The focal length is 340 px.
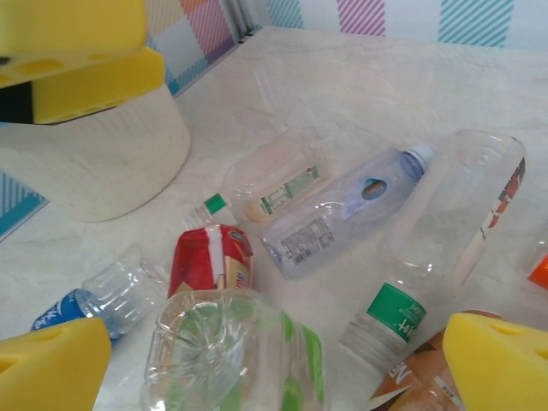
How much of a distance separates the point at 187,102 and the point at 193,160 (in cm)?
16.6

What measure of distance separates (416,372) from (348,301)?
3.83 inches

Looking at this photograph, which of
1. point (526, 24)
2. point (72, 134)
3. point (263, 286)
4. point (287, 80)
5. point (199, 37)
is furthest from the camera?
point (199, 37)

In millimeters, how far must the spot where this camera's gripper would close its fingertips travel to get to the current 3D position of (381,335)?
166

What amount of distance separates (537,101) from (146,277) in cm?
47.3

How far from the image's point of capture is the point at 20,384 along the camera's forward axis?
0.063 metres

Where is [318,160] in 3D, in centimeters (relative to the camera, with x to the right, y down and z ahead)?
(5.0, -4.8, 35.3)

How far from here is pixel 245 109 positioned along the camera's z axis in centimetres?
52.6

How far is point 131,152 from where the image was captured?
0.414 meters

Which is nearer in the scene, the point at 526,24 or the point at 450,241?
the point at 450,241

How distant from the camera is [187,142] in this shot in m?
0.501

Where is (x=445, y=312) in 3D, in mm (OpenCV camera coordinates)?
(139, 83, 264)

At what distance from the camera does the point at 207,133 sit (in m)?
0.516

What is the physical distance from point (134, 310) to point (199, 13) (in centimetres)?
60.2

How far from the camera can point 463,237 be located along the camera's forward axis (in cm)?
23.8

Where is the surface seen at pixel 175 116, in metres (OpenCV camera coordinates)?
(-0.134, -0.129, 0.477)

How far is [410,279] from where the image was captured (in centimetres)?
23.9

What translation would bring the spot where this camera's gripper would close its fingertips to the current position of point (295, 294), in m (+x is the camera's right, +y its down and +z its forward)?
(0.022, 0.046, 0.218)

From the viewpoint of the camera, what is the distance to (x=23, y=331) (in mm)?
379

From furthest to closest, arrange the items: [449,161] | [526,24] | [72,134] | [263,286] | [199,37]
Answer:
[199,37], [526,24], [72,134], [263,286], [449,161]

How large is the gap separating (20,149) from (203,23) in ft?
1.587

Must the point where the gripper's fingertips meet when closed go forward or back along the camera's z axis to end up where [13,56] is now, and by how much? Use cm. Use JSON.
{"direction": "back", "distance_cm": 2.4}

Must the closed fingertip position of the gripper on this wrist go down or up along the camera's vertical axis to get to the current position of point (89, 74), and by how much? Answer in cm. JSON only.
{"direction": "up", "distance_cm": 9.5}

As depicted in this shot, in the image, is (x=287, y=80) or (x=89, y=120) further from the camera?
(x=287, y=80)

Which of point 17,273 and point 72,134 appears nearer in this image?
point 72,134

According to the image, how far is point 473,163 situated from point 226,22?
64.7 centimetres

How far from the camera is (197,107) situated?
0.573 m
